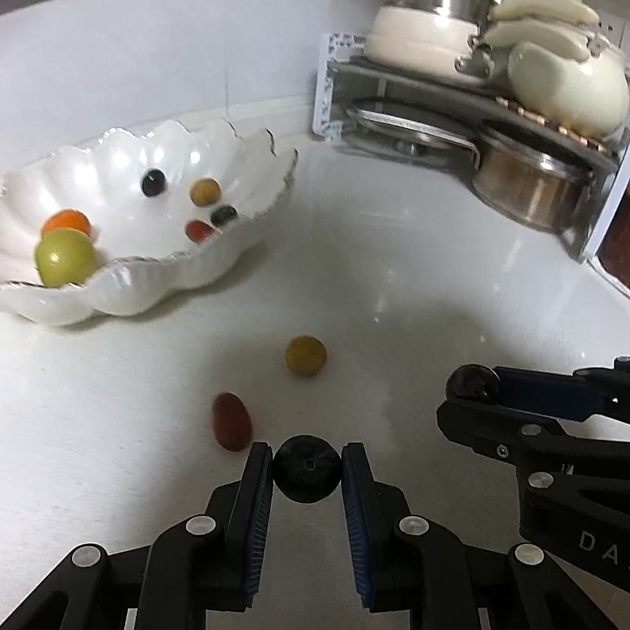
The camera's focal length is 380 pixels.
**What distance is the yellow-brown round fruit at x=305, y=353 from the camera at?
[a] 208 mm [b] 50 mm [c] 102 mm**
a

**Estimate the distance from the camera to the white scalloped bowl at x=149, y=260.
[a] 88 mm [b] 173 mm [c] 338 mm [d] 662 mm**
b

**Along the viewing direction, how far away is the small dark round fruit at x=305, y=465?
[a] 213 mm [b] 115 mm [c] 394 mm**
b

**For a 40 mm opening, is the small dark round fruit at x=305, y=465 narrow enough?
[a] Yes [b] No**
a

**How wide is the yellow-brown round fruit at x=305, y=353 where the fingers would close on it?
[a] 13 mm [b] 23 mm [c] 7 mm**
b

**Tell me the distance between the camera and the orange fruit at x=70, y=218.
[a] 362 mm [b] 252 mm**
b

